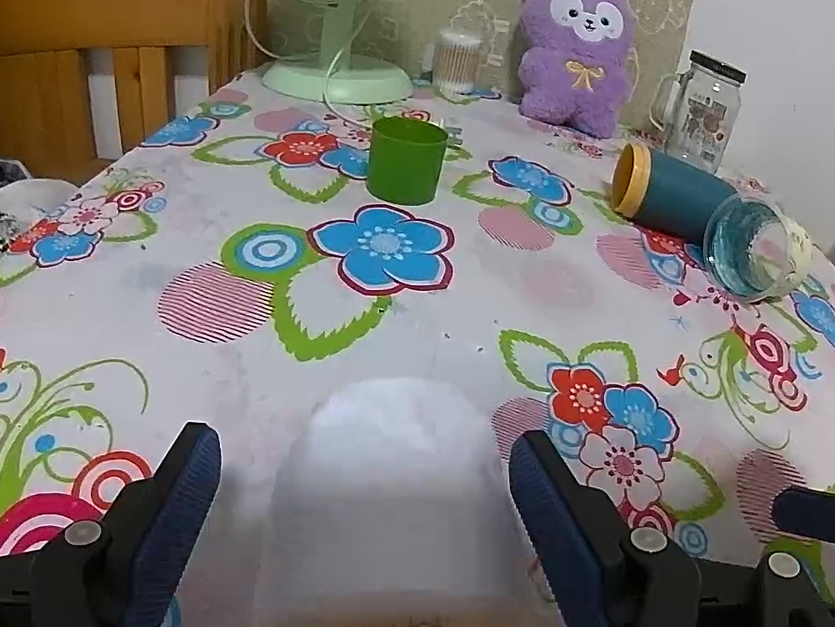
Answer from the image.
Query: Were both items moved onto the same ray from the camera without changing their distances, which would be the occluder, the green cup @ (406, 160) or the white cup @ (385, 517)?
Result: the white cup
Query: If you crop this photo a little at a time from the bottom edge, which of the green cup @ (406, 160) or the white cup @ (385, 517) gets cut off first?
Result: the white cup
